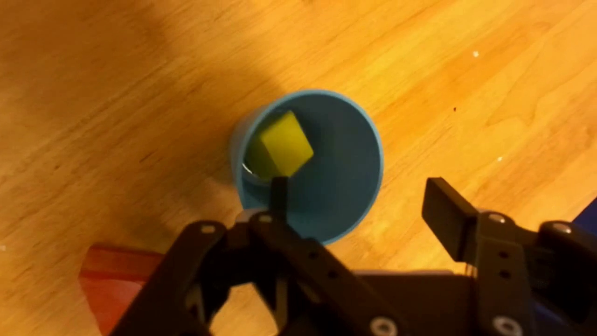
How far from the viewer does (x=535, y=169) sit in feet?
1.08

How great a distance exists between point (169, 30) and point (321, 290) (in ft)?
0.56

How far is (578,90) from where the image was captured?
33.1 cm

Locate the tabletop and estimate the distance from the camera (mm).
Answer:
(490,116), 295 mm

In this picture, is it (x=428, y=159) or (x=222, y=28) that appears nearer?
(x=222, y=28)

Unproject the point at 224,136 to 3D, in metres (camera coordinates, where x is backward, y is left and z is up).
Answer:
(-0.214, 0.047, 0.021)

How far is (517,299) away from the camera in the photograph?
0.255 feet

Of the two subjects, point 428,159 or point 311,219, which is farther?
point 428,159

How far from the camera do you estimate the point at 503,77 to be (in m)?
0.29

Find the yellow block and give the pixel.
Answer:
[289, 144]

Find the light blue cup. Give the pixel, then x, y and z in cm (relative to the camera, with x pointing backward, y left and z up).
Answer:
(345,154), at (-20.0, -2.6, 0.9)

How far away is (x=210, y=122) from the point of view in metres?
0.21

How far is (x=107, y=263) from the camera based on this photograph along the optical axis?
18.7 centimetres

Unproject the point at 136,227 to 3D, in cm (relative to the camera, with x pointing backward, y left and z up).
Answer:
(-20.5, 9.8, -3.5)

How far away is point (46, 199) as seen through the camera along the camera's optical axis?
0.18 meters

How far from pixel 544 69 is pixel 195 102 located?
0.30 m

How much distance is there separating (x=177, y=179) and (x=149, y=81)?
0.06 metres

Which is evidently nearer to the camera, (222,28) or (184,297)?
(184,297)

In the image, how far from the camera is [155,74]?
0.19m

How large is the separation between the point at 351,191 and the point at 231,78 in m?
0.10
